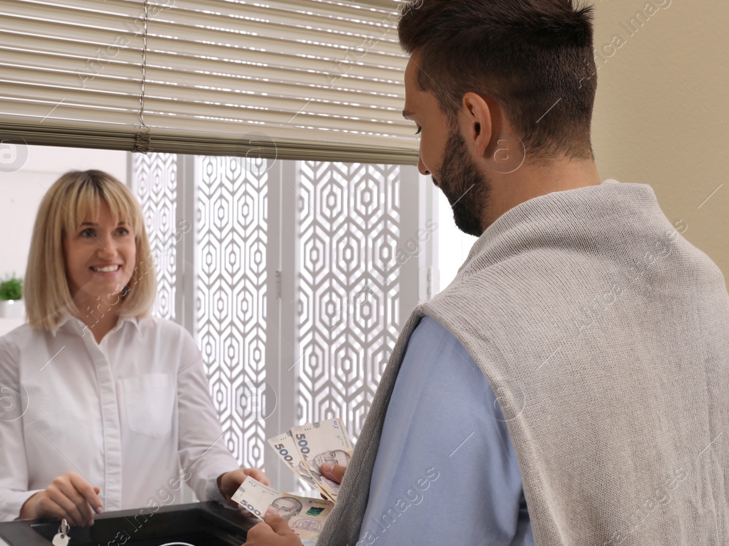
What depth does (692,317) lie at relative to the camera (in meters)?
0.93

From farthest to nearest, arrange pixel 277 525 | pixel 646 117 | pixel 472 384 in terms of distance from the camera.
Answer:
pixel 646 117 → pixel 277 525 → pixel 472 384

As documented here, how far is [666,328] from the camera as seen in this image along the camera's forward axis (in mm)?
910

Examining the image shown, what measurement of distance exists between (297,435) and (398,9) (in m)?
0.98

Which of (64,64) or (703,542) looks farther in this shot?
(64,64)

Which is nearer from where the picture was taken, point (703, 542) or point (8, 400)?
point (703, 542)

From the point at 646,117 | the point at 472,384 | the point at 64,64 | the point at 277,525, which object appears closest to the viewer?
the point at 472,384

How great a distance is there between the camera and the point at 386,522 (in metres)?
0.80

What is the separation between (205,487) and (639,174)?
123 centimetres

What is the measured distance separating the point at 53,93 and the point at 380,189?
0.76 meters

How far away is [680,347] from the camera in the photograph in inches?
36.0

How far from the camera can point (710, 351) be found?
934 mm

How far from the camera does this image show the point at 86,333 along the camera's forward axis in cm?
159

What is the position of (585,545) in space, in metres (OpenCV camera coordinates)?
(0.23, 0.28, 0.83)

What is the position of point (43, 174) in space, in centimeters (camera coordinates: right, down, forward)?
(-59, -18, 148)

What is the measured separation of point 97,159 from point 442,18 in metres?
0.77

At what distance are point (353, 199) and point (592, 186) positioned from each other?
3.29ft

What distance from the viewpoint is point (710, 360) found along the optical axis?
933mm

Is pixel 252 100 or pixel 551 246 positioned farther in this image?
pixel 252 100

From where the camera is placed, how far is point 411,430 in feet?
2.65

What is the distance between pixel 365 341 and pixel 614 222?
108 centimetres

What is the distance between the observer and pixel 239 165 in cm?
165

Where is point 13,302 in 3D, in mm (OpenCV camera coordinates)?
(-646, 55, 1485)
